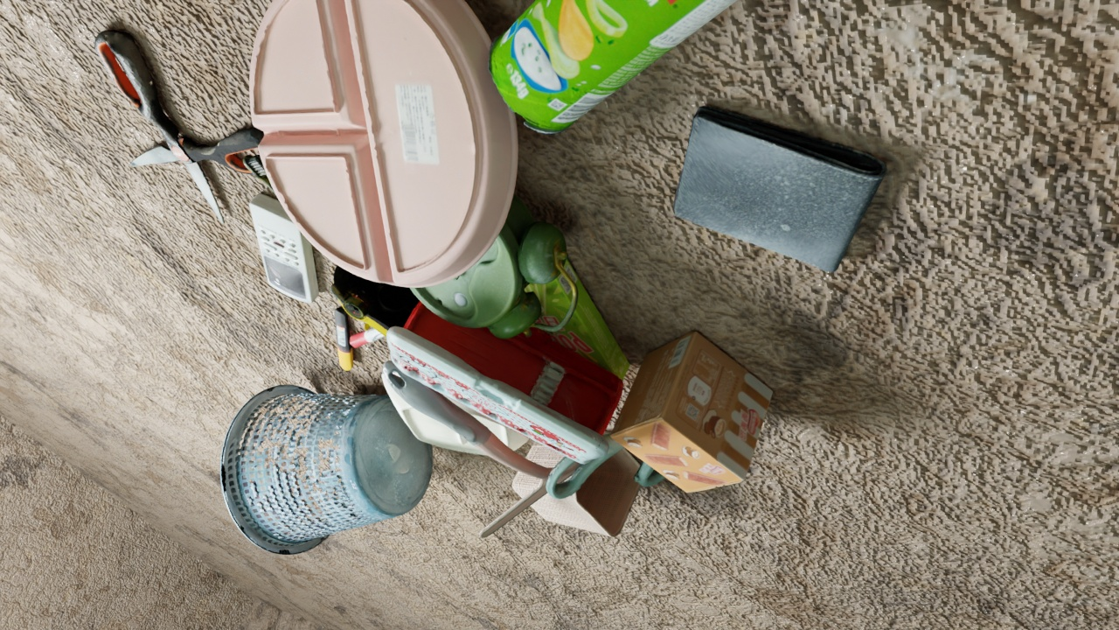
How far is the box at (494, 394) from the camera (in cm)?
68.0
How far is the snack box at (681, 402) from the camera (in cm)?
69.1
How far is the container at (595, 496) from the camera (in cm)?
90.9
